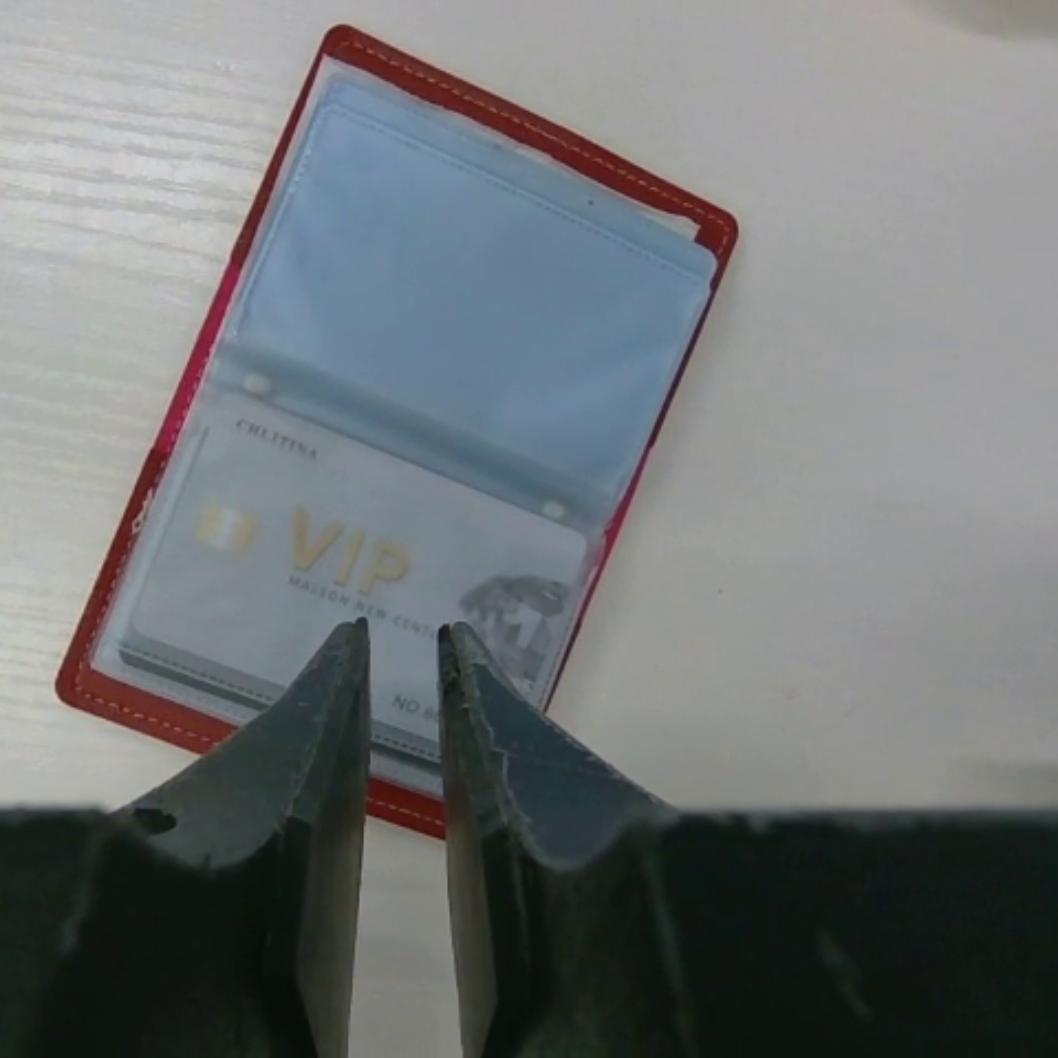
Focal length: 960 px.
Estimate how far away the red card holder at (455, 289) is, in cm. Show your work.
True span ≈ 10.2 cm
Edge pixels: (190, 358), (619, 533)
Apparent span = √((619 - 190)² + (533 - 358)²) = 463 px
Depth = focal length · true span / apparent span = 960 · 10.2 / 463 = 21.1 cm
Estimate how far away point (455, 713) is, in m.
0.108
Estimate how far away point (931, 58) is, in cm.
23.0
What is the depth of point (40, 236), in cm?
20.0
